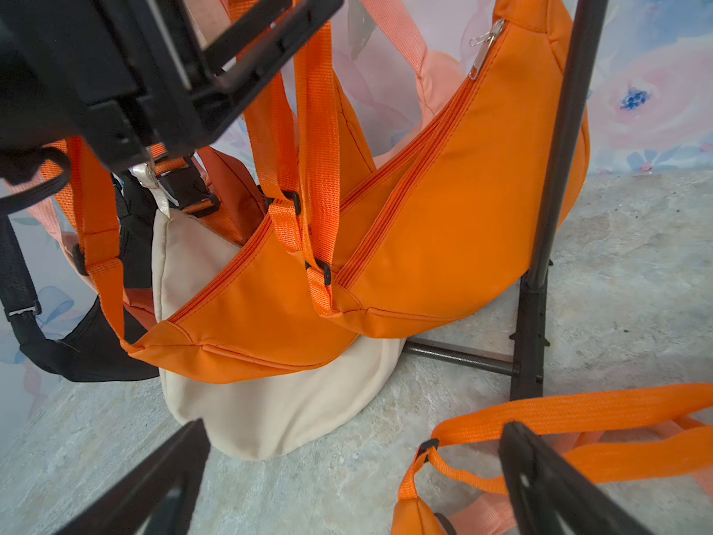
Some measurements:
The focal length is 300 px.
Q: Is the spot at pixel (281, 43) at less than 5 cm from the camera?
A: No.
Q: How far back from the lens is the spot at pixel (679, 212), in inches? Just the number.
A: 14
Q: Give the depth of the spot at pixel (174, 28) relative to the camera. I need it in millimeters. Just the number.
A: 91
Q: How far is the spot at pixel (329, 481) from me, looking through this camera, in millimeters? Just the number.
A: 316
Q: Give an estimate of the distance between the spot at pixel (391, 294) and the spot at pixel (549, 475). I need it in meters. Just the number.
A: 0.21
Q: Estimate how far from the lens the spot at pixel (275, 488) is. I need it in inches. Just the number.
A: 13
